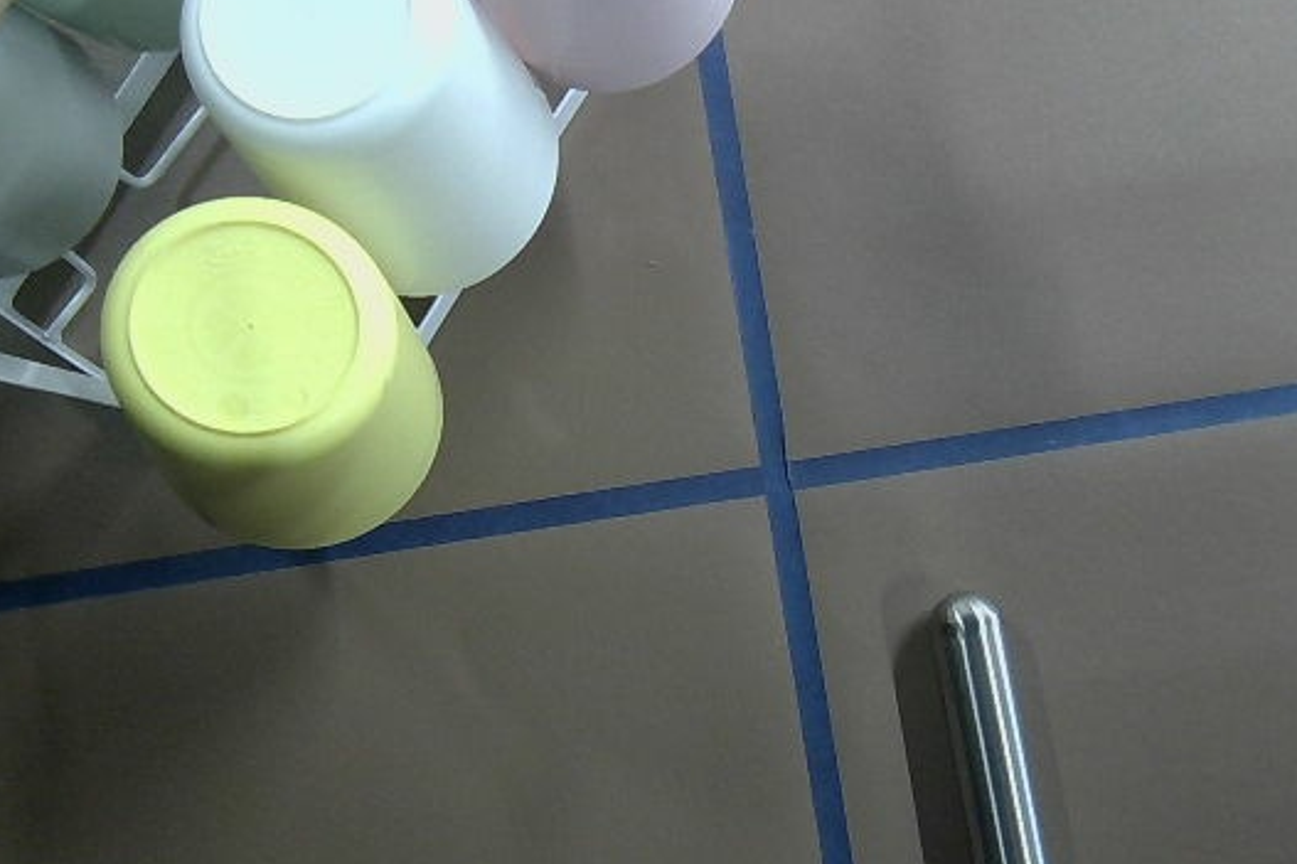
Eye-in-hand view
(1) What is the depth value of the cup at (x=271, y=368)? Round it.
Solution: 23 centimeters
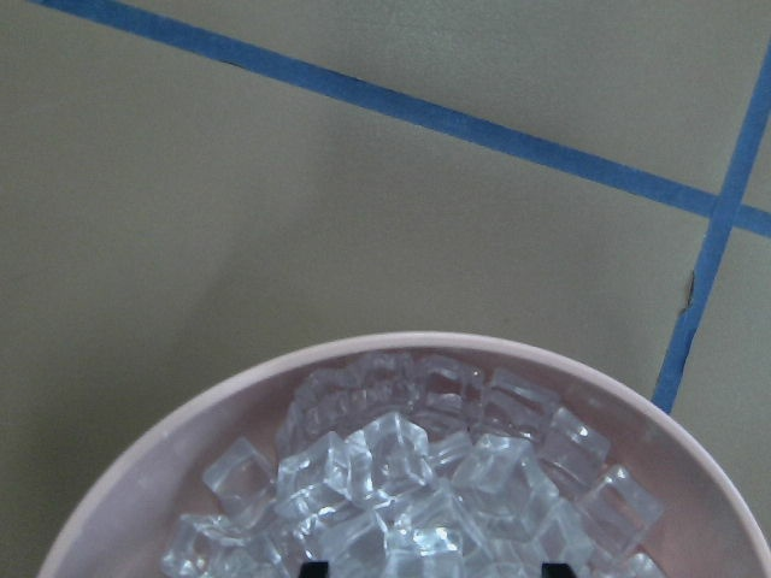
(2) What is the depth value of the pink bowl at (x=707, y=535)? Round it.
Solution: 16 centimeters
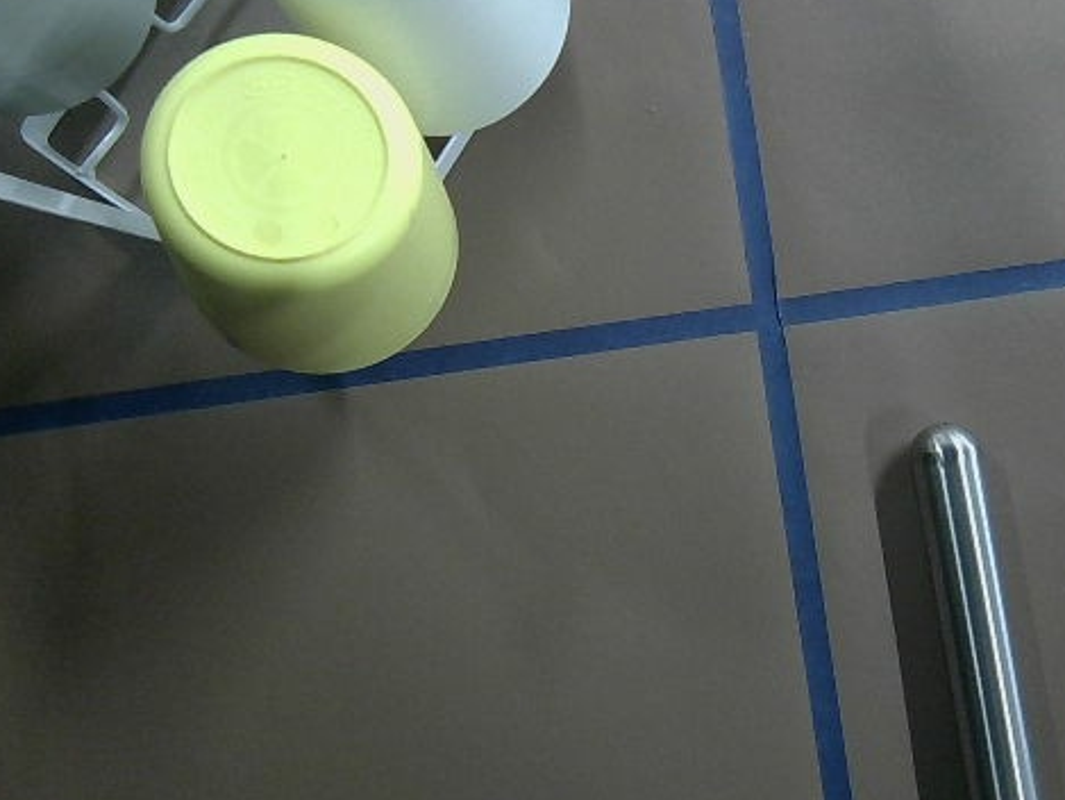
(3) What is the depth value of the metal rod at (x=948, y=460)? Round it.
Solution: 36 centimeters
